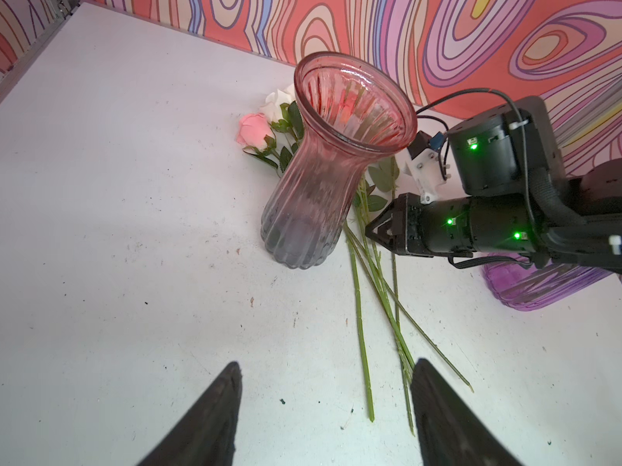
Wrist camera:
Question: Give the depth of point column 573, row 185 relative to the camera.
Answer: 201 mm

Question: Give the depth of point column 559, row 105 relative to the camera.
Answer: 651 mm

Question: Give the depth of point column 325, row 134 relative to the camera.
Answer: 173 mm

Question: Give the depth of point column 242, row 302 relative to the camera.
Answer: 314 mm

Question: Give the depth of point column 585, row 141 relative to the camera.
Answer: 670 mm

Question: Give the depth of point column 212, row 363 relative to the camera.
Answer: 280 mm

